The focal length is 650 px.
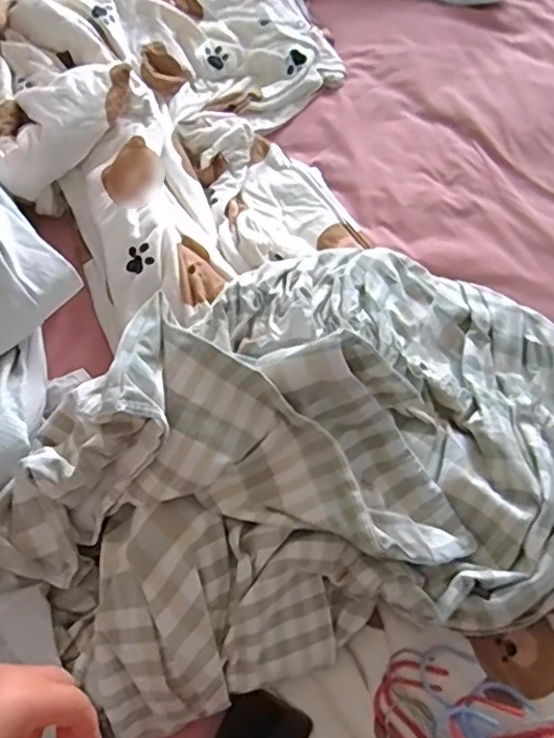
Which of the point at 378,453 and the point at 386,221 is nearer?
the point at 378,453

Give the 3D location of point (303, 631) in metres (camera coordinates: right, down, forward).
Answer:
(0.023, 0.240, 0.596)

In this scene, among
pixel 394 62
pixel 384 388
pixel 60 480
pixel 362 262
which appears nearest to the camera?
pixel 60 480

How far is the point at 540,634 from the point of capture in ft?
2.15

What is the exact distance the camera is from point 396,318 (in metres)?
0.74

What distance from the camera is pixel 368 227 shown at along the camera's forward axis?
90.7 cm

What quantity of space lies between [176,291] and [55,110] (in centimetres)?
28.8

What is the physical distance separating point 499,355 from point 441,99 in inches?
18.05

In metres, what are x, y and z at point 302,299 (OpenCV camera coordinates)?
(0.025, -0.072, 0.668)

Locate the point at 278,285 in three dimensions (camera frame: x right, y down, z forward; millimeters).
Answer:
(1, -90, 700)

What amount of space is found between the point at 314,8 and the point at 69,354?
0.74 metres

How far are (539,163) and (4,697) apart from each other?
935 millimetres

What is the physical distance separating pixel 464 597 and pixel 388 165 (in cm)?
61.1

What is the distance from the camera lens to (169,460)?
1.809 ft

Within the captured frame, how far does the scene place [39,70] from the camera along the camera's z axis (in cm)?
86.7

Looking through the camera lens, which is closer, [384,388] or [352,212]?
[384,388]

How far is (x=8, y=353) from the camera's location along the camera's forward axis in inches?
27.08

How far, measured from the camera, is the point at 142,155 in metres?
0.83

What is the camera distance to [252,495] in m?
0.58

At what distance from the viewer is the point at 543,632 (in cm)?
65.7

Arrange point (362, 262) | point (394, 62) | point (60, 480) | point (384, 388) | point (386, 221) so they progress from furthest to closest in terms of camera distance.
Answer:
point (394, 62)
point (386, 221)
point (362, 262)
point (384, 388)
point (60, 480)

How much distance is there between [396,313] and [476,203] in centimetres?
29.4

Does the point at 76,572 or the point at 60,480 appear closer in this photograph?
the point at 60,480
